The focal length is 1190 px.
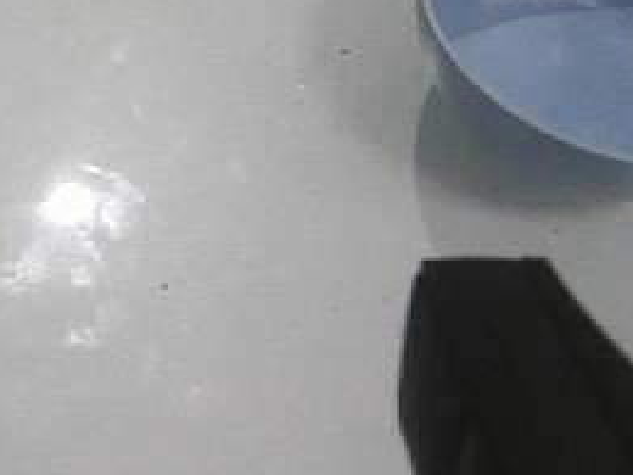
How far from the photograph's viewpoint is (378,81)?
44.9cm

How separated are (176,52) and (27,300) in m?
0.115

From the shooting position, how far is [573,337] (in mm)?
104

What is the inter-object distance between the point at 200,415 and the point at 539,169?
13.4 centimetres

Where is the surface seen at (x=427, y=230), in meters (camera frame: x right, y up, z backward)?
(0.037, 0.003, -0.420)

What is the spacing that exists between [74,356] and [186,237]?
56 millimetres

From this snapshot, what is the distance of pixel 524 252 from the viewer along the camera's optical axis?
0.422 meters

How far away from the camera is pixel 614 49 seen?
1.517ft

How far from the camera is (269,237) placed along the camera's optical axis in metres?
0.410

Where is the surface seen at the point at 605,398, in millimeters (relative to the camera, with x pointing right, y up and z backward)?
(21, -12, -97)

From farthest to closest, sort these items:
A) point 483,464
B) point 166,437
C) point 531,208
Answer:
point 531,208 → point 166,437 → point 483,464

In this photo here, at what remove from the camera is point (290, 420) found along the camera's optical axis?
14.94 inches

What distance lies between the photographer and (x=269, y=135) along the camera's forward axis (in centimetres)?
43.0

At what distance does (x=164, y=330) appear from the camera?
0.387 m

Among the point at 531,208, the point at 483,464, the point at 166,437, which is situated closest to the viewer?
the point at 483,464

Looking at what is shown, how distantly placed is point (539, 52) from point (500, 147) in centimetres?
7.2

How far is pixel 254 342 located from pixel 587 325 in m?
0.288

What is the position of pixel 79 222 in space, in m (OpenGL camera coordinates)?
(-0.080, 0.004, -0.402)

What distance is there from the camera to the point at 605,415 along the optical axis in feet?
0.311

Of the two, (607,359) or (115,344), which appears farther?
(115,344)

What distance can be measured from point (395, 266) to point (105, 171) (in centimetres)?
10.4

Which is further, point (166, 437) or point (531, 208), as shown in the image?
point (531, 208)
